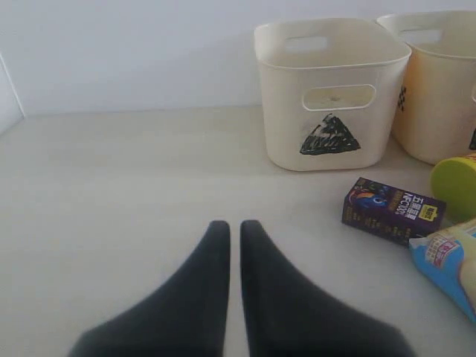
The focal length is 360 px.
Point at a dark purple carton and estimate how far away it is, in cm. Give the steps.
Pixel: (397, 215)
Edge pixels: (385, 237), (399, 189)
Apparent span = √((399 - 385)² + (237 - 189)²) = 50 px
Real span ≈ 5.4 cm
Depth = focal length × real span / apparent span = 360 × 5.4 / 50 = 38.9 cm
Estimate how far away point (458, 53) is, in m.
0.605
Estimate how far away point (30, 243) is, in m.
0.411
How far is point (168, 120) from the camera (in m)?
0.666
